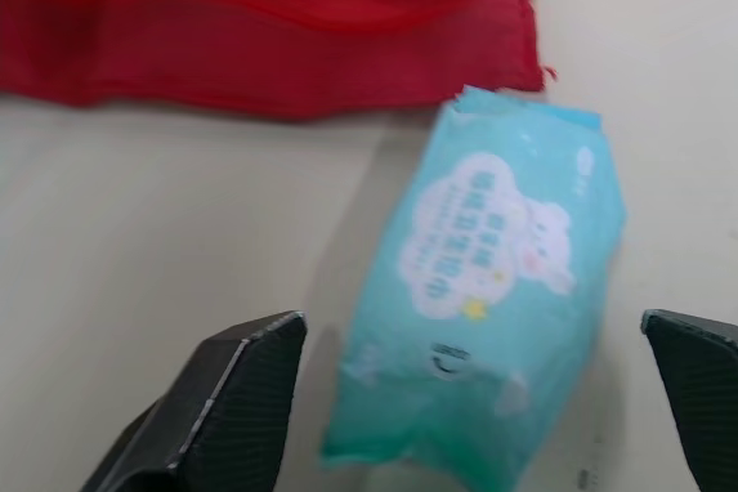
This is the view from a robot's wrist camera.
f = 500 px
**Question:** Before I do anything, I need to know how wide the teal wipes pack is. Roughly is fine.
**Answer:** 0.05 meters.

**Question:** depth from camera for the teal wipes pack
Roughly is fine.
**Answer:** 0.09 meters.

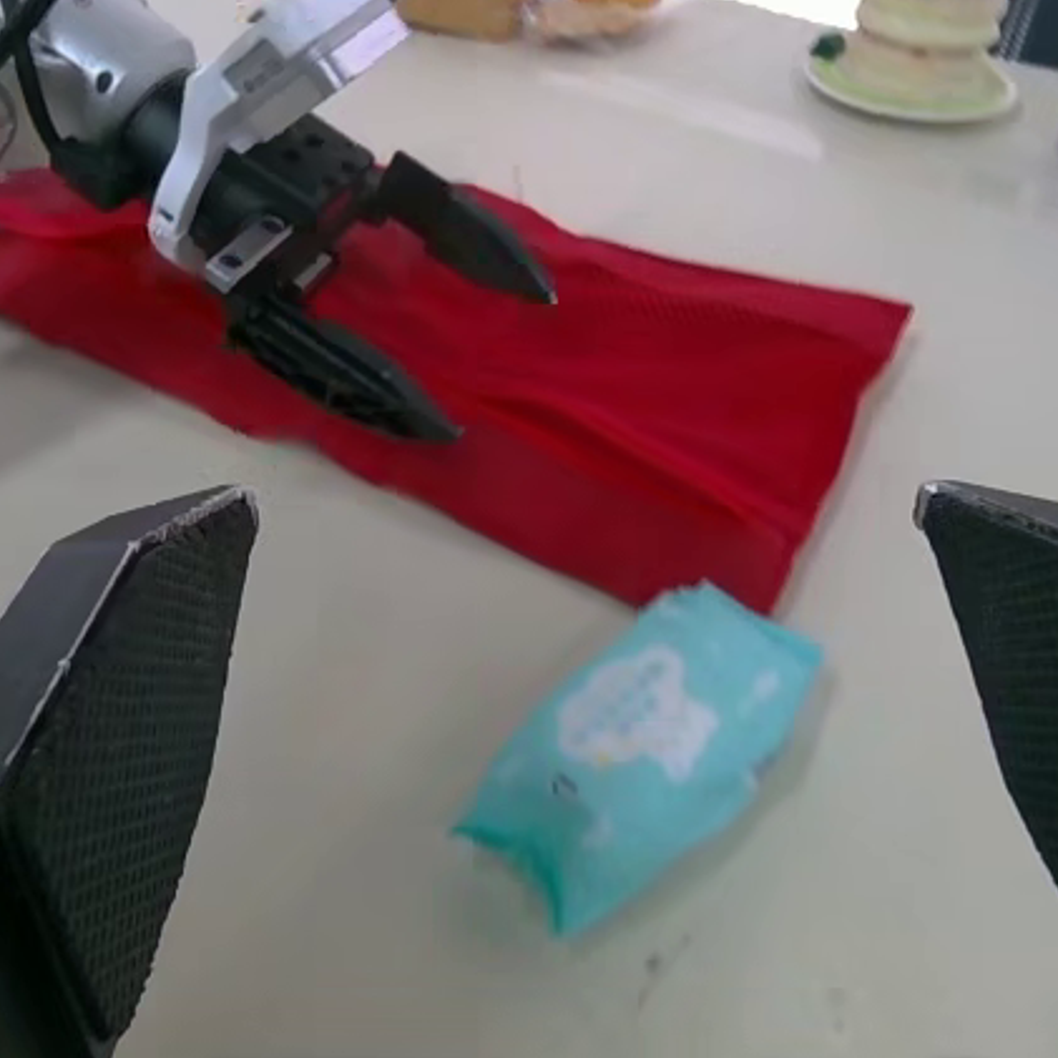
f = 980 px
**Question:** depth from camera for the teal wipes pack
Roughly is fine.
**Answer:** 0.23 meters.

